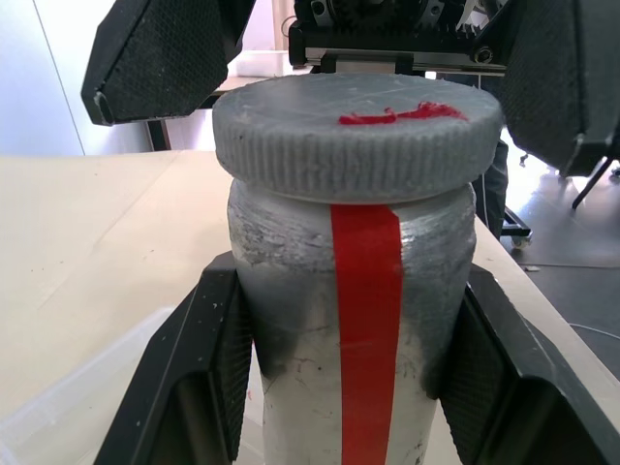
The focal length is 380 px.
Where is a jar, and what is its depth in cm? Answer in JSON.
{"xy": [354, 320], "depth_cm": 6.1}
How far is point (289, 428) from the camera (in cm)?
7.9
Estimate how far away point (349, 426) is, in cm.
7.3
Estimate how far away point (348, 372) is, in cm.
6.6
